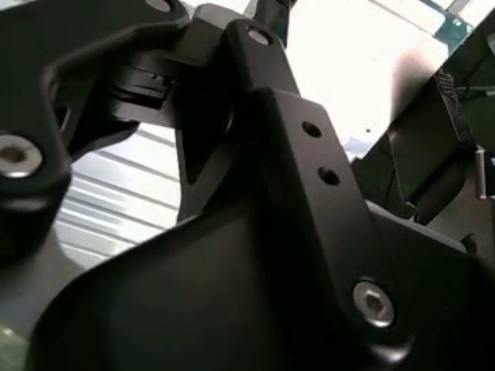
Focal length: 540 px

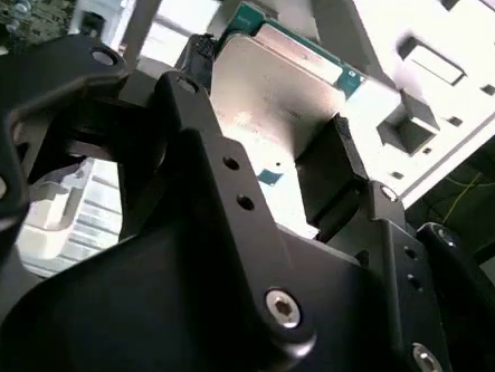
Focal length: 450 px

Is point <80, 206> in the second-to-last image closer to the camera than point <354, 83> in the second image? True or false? False.
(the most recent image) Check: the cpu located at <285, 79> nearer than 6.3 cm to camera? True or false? False.
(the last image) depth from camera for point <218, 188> Approximately 8.2 cm.
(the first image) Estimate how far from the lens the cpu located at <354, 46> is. Approximately 13.8 cm.
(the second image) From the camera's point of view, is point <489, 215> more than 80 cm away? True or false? True.
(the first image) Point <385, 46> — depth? Approximately 13.8 cm.
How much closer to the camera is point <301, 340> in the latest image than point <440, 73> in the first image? 8.0 cm.
